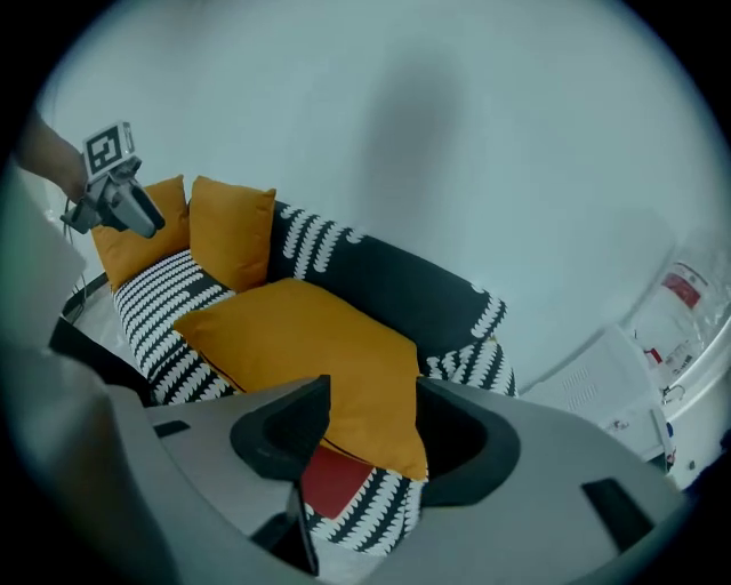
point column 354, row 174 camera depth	449 millimeters.
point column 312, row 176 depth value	494 millimeters.
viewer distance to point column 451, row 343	492 millimeters.
